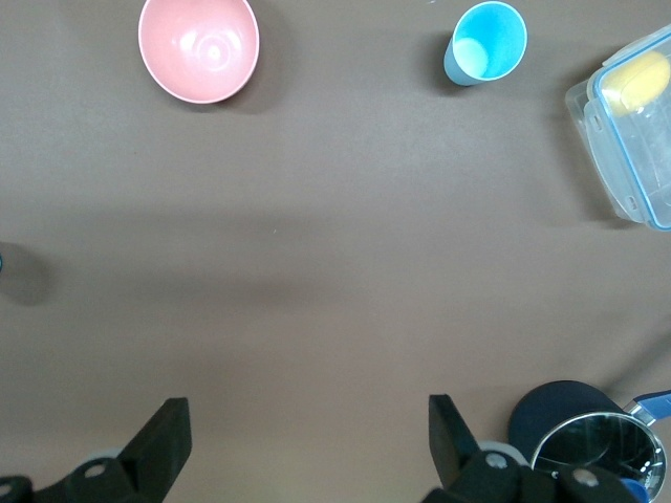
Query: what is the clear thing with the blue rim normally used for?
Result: storing food
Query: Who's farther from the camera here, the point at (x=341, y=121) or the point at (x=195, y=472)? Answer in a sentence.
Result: The point at (x=195, y=472) lies farther out.
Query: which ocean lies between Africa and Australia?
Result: Indian Ocean
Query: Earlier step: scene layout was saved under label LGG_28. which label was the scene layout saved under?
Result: The scene layout was saved under LGG_28.
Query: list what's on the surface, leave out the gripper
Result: bowl, cup, plastic container with yellow item, pot with glass lid
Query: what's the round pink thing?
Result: It's a pink bowl.
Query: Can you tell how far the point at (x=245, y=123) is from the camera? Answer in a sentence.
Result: I'd say 51.0 cm.
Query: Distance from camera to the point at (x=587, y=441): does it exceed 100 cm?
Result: Nope.
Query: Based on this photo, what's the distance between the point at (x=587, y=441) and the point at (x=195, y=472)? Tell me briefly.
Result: roughly 56.5 cm
